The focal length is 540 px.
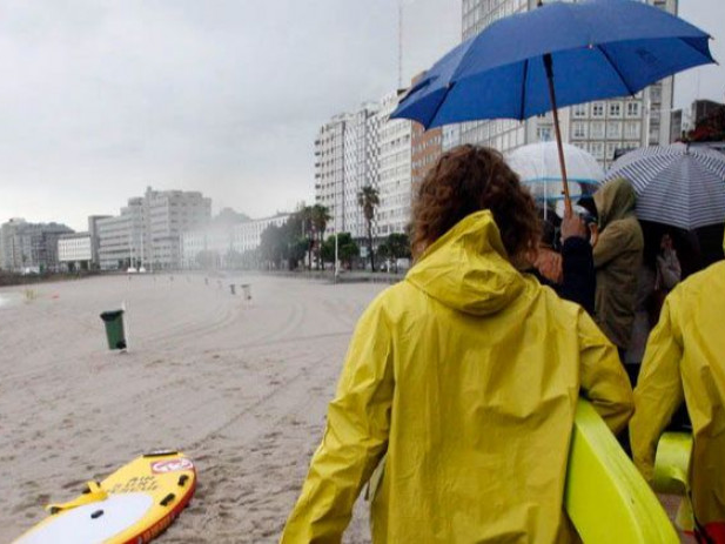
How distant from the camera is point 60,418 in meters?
7.72

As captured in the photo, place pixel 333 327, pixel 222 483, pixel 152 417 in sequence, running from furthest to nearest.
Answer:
pixel 333 327
pixel 152 417
pixel 222 483

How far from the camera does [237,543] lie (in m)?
3.84

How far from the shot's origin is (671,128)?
63944mm

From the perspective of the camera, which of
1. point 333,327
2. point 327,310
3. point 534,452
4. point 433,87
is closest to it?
point 534,452

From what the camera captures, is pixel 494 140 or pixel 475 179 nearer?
pixel 475 179

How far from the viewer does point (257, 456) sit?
5653 millimetres

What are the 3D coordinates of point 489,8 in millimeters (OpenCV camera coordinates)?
(18019, -37239, 75781)

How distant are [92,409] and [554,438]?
27.1 feet

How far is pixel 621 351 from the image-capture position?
11.0 ft

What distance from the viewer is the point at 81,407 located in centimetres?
832

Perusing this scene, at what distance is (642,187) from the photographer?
3740mm

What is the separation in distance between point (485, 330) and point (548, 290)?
0.24 metres

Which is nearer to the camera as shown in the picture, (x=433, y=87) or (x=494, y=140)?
(x=433, y=87)

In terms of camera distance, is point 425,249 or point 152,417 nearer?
point 425,249

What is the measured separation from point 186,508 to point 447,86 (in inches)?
152

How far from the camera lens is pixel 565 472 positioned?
50.9 inches

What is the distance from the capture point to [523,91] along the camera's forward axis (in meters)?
3.82

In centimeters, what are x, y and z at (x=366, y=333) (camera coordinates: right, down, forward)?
(1, 16, 145)

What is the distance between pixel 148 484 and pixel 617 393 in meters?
4.40

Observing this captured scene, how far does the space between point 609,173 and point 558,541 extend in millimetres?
3929

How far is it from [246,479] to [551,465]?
168 inches

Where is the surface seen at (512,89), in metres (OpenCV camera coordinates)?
(1.07, -1.29, 3.79)
